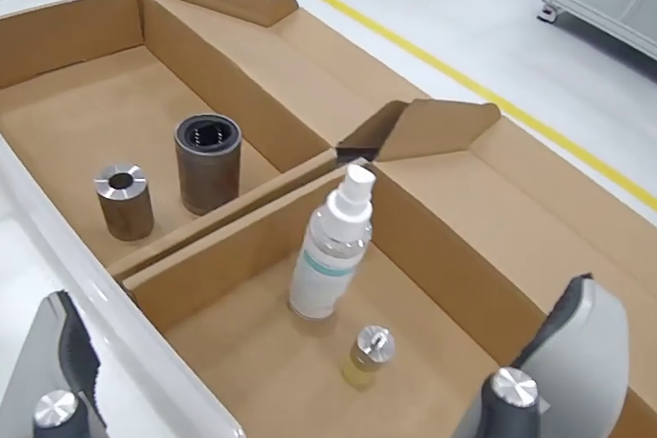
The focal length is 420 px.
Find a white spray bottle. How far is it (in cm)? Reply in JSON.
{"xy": [331, 249], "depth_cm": 25.1}
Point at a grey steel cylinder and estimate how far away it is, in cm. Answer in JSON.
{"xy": [123, 200], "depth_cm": 30.4}
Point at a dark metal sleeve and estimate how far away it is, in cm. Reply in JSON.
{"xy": [208, 162], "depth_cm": 31.6}
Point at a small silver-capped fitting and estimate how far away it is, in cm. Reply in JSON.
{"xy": [370, 357], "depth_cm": 26.9}
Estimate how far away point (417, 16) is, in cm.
217.9
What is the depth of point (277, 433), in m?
0.275
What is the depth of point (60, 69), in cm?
44.6
